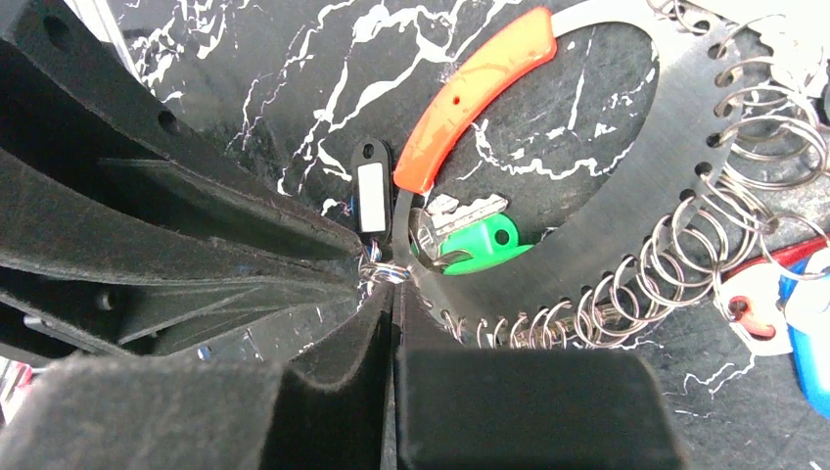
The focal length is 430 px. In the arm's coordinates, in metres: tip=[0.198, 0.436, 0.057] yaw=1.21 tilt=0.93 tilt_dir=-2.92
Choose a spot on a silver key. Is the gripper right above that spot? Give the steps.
Silver key: pixel (444, 217)
Where the gripper would land: (438, 274)
Error right in the picture ≈ -0.001 m
Error up in the picture ≈ 0.022 m
Picture right, in the arm's axes = (cos(yaw), sin(yaw)) = (cos(1.21), sin(1.21)) = (0.353, 0.936)
Picture up, in the arm's axes = (-sin(yaw), cos(yaw)) = (-0.936, 0.353)
Move = error right · picture right + error up · picture up = -0.001 · (0.353, 0.936) + 0.022 · (-0.936, 0.353) = (-0.021, 0.007) m
New position = tip + move = (0.198, 0.436) + (-0.021, 0.007) = (0.177, 0.443) m
Length of the move = √((-0.021)² + 0.007²) = 0.022 m
Lined up (within 0.02 m)? 0.022 ≥ 0.02, so no
